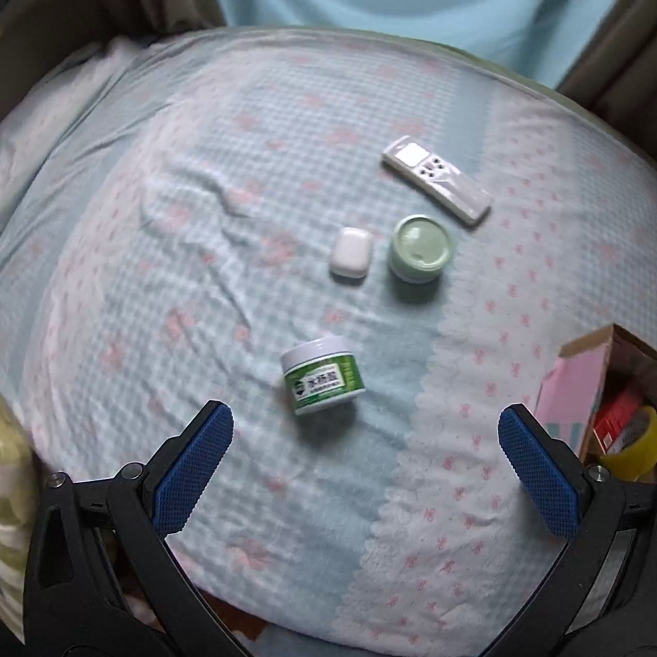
Q: To sit in the horizontal centre of the image, should the cardboard box located at (571, 391) move right or left?
a: left b: right
A: a
Q: Does the white-lidded jar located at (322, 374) have a width below 3 cm?
a: Yes b: No
A: b
Q: On screen, relative to the round green lid, is the cardboard box located at (571, 391) up or down?
a: down b: up
A: a
Q: Determine if the cardboard box located at (571, 391) sits right or left of the round green lid in the picture.
a: right b: left
A: a
Q: What displacement of the round green lid located at (422, 245), in camera-frame left/right, up/down and forward/back, would make it coincide with the white-lidded jar located at (322, 374)?
a: left: 9.6 cm, up: 12.5 cm, back: 6.7 cm b: right: 9.6 cm, up: 12.5 cm, back: 6.7 cm c: right: 9.6 cm, down: 12.5 cm, back: 6.7 cm d: left: 9.6 cm, down: 12.5 cm, back: 6.7 cm
A: d
